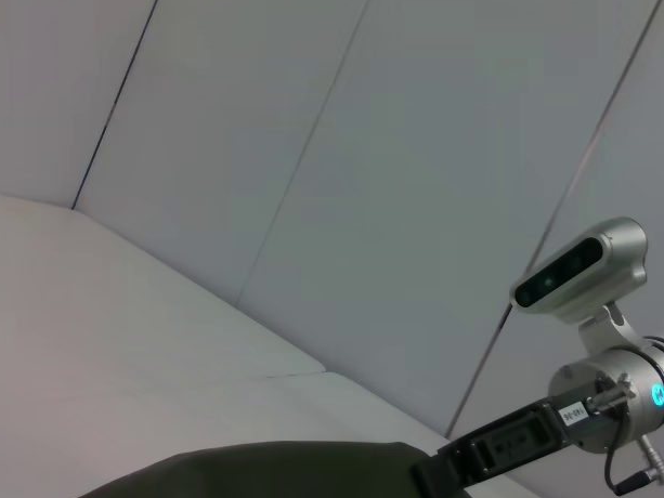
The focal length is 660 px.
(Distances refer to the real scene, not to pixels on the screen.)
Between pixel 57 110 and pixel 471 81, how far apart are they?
0.664 m

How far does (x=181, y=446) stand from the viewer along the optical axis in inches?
20.72

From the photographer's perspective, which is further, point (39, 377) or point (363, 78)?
point (363, 78)

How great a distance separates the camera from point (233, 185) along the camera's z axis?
1.070m

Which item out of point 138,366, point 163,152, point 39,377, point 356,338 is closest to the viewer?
point 39,377

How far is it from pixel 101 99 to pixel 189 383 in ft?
2.234

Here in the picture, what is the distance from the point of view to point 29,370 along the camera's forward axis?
0.541m

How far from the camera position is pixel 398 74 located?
0.968 m

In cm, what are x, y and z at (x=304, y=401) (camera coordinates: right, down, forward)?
(-3.1, 17.6, 76.2)

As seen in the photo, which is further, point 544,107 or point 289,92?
point 289,92

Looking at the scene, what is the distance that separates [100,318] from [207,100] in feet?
1.648

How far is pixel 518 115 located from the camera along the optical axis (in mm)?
890

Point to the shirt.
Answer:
(260, 476)

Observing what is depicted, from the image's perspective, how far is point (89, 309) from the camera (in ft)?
2.434

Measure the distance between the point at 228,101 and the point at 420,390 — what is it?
1.829 feet

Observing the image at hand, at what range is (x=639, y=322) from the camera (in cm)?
80.4

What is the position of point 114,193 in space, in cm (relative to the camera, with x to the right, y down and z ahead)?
(-38.4, -9.9, 117.1)

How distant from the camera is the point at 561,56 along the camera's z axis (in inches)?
34.44
